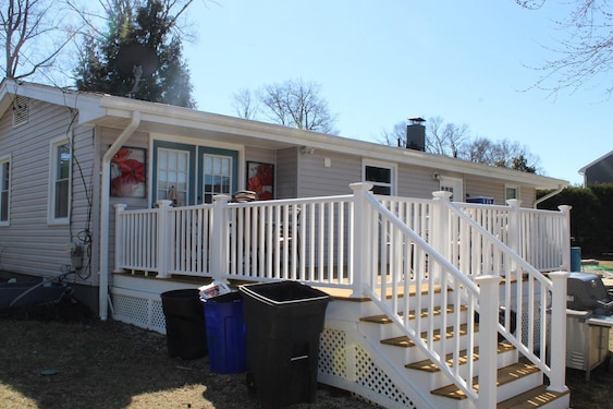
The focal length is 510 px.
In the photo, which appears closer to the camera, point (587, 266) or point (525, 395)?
point (525, 395)

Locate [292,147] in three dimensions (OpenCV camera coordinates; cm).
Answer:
(-24, -97, 880)

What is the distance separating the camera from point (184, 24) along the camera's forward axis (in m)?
24.8

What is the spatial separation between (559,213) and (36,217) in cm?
866

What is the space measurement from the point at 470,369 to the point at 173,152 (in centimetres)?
581

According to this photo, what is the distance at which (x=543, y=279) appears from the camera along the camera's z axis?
4368 mm

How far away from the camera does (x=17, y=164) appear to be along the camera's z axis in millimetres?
10010

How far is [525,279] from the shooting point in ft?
21.6

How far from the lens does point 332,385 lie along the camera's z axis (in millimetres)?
4547

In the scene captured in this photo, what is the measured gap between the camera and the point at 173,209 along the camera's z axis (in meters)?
6.41

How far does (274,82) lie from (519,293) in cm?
3406

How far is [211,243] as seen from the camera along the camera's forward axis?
576 centimetres

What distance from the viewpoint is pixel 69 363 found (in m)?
5.17

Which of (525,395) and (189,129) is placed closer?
(525,395)

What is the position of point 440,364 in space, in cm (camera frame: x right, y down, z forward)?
(99, 118, 373)

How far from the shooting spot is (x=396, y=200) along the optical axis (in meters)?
4.80

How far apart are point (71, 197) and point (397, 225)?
5746 millimetres

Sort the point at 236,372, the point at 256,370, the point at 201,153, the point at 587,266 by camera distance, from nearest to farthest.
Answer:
the point at 256,370 < the point at 236,372 < the point at 201,153 < the point at 587,266

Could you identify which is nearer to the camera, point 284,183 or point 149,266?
point 149,266

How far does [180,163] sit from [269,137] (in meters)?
1.45

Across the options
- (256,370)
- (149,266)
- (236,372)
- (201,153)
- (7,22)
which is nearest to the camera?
(256,370)

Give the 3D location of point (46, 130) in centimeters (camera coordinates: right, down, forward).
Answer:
(-445, -127, 891)

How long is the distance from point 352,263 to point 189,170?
444 centimetres
